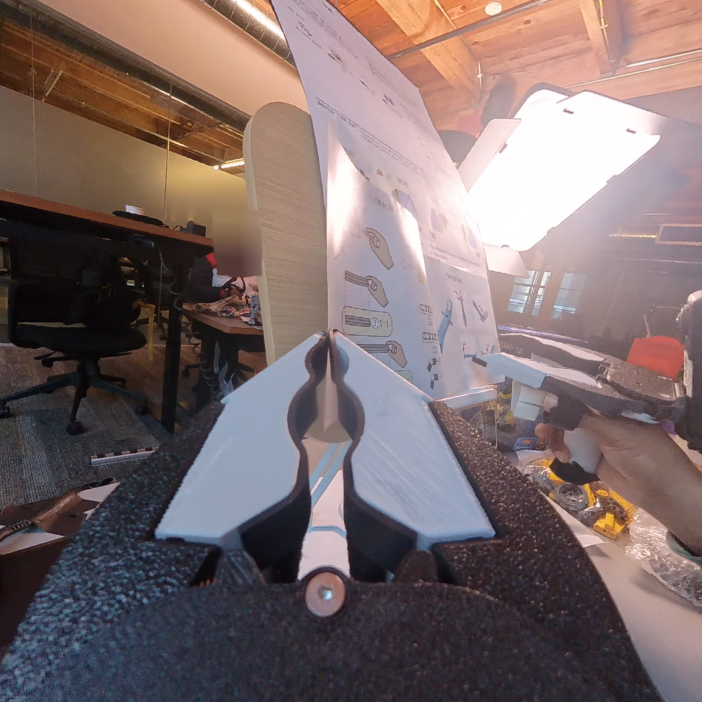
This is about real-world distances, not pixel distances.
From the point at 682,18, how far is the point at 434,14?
6.300 ft

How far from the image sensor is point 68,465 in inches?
55.66

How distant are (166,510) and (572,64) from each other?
16.310 feet

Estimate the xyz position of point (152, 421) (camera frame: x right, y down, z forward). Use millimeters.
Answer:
(-1149, 420, 1934)

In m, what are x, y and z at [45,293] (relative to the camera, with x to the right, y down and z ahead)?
(-1.581, -0.282, 1.756)

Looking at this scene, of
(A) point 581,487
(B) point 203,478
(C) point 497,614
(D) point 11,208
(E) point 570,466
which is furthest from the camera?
(D) point 11,208

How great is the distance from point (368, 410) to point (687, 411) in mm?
329

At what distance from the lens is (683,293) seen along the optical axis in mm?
4513

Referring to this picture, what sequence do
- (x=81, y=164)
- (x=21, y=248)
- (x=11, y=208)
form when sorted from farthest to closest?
(x=81, y=164) > (x=21, y=248) > (x=11, y=208)

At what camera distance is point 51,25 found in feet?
8.353

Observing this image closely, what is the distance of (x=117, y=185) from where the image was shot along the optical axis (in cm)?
301.4

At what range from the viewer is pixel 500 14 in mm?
2700

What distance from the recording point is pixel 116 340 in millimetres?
1837

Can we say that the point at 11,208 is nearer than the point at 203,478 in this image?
No

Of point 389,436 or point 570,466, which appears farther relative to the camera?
point 570,466

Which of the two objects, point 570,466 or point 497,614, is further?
point 570,466

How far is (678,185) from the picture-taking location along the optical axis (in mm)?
4714

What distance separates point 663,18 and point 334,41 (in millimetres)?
4378

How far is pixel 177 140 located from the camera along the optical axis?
329.1cm

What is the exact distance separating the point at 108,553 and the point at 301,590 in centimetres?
3.5

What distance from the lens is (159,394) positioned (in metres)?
2.302

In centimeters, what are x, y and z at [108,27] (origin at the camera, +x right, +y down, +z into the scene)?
(-181.4, -237.8, 269.4)

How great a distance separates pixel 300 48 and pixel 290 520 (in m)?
0.352
